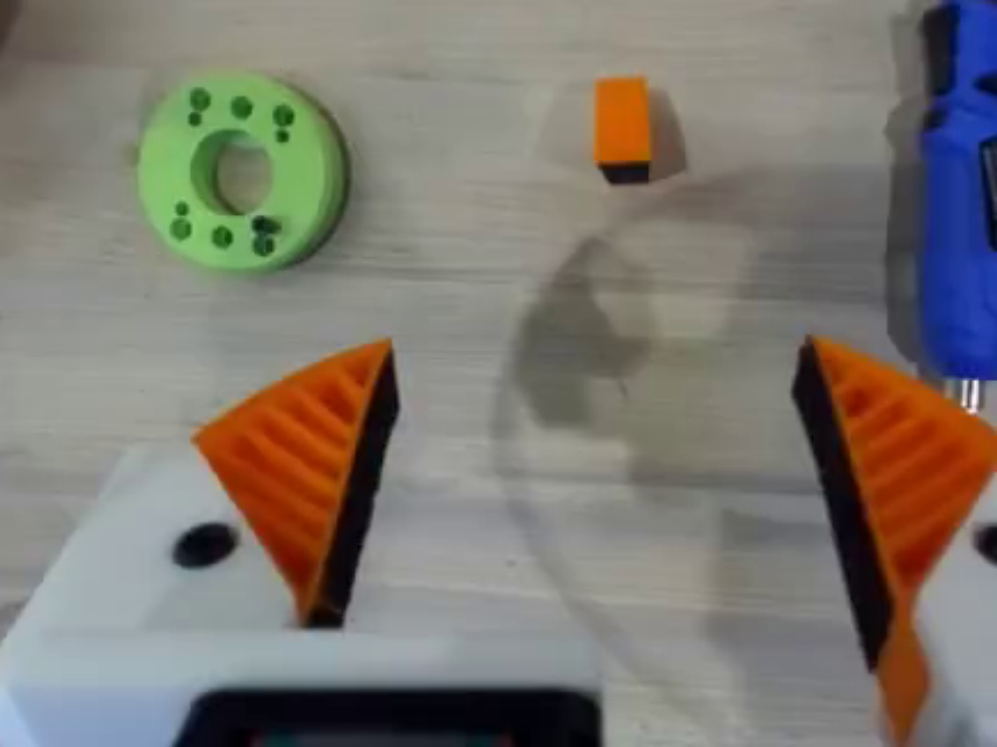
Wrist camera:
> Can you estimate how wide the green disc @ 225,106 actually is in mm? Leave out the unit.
92
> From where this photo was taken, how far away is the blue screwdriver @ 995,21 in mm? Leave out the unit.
325
